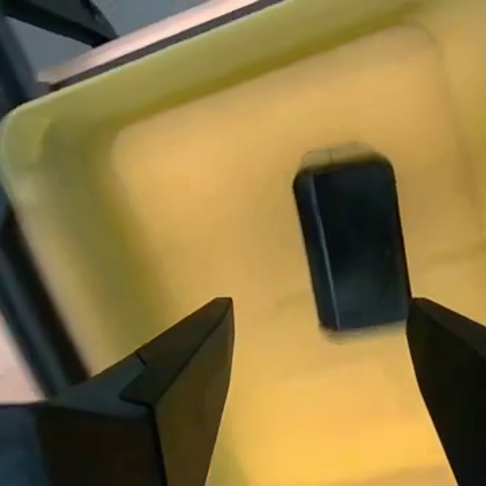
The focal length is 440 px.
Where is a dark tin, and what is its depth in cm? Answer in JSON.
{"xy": [353, 242], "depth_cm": 13.6}
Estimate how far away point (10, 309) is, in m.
0.228
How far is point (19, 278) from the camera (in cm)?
22.1
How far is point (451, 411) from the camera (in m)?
0.085
